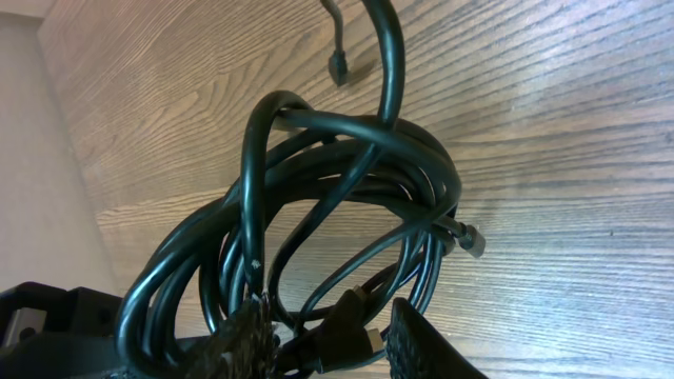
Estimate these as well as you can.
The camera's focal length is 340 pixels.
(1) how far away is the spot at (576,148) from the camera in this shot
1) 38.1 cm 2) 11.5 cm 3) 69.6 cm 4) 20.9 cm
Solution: 4
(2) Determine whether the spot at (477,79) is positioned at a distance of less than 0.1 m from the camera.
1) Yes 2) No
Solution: 2
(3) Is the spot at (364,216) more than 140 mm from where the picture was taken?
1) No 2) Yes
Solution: 2
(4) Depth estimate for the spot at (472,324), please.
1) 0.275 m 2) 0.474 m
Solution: 1
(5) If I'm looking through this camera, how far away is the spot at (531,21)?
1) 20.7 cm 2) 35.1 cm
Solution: 1
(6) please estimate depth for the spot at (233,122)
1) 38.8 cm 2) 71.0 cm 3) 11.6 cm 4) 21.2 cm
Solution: 1
